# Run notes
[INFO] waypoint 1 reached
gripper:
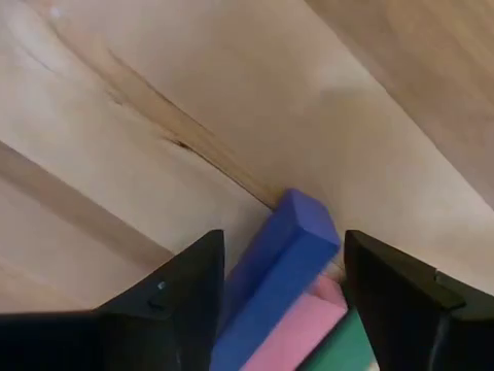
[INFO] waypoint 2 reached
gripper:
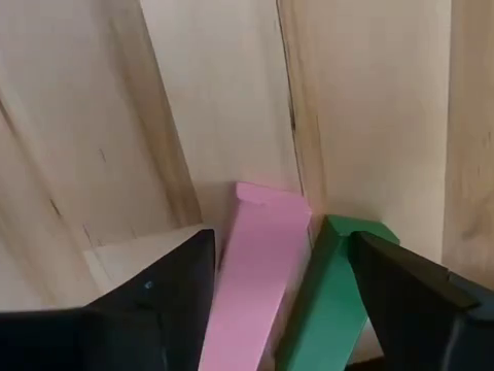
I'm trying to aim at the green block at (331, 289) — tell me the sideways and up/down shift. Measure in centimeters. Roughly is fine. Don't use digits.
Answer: Right one centimetre, then down two centimetres
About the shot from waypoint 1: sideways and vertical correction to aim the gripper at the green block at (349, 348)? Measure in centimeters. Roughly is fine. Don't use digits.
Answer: Right three centimetres, then down six centimetres
